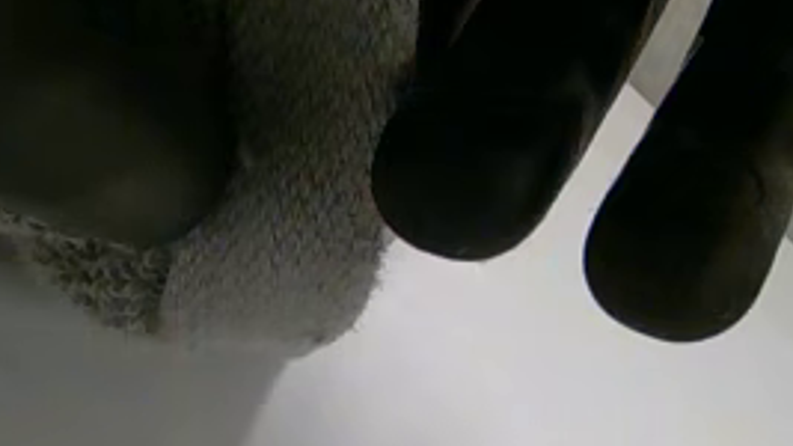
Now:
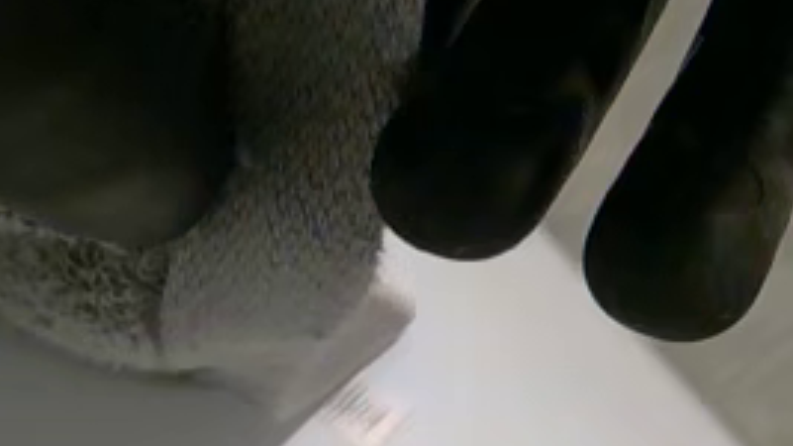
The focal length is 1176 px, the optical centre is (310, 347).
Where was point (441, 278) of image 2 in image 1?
hidden
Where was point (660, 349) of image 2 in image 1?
hidden
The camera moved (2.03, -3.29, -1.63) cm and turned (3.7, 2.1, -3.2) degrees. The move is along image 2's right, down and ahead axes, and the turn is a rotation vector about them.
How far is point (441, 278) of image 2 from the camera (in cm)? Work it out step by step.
Match in image 1: hidden, so can't triangulate
Depth ~ 51.2 cm
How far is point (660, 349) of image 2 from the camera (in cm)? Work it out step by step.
Match in image 1: hidden, so can't triangulate
Depth ~ 68.1 cm
